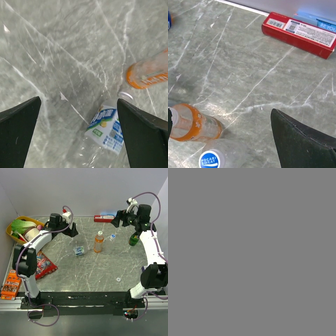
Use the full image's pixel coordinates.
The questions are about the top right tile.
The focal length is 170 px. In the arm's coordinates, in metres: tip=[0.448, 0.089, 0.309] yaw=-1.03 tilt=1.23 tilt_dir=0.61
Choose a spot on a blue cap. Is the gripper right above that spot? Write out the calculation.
Blue cap: pixel (209, 162)
Going straight down, the gripper lands at: (251, 139)
Error right in the picture ≈ -0.037 m
Error up in the picture ≈ -0.043 m
Picture right, in the arm's axes = (cos(yaw), sin(yaw)) = (cos(-1.03), sin(-1.03)) = (0.515, -0.857)
Picture up, in the arm's axes = (-sin(yaw), cos(yaw)) = (0.857, 0.515)
Move = error right * picture right + error up * picture up = -0.037 * (0.515, -0.857) + (-0.043) * (0.857, 0.515) = (-0.056, 0.010) m
Goal = tip + move = (0.448, 0.089) + (-0.056, 0.010) = (0.392, 0.099) m
Length of the move = sqrt((-0.056)^2 + 0.010^2) = 0.057 m
Lined up (within 0.02 m)? 0.057 >= 0.02, so no
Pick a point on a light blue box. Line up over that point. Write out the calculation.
Light blue box: pixel (328, 27)
Going straight down, the gripper lands at: (251, 139)
Error right in the picture ≈ 0.212 m
Error up in the picture ≈ 0.268 m
Picture right, in the arm's axes = (cos(yaw), sin(yaw)) = (cos(-1.03), sin(-1.03)) = (0.515, -0.857)
Picture up, in the arm's axes = (-sin(yaw), cos(yaw)) = (0.857, 0.515)
Move = error right * picture right + error up * picture up = 0.212 * (0.515, -0.857) + 0.268 * (0.857, 0.515) = (0.339, -0.044) m
Goal = tip + move = (0.448, 0.089) + (0.339, -0.044) = (0.787, 0.045) m
Length of the move = sqrt(0.339^2 + (-0.044)^2) = 0.342 m
Lined up already (within 0.02 m)? 0.342 >= 0.02, so no
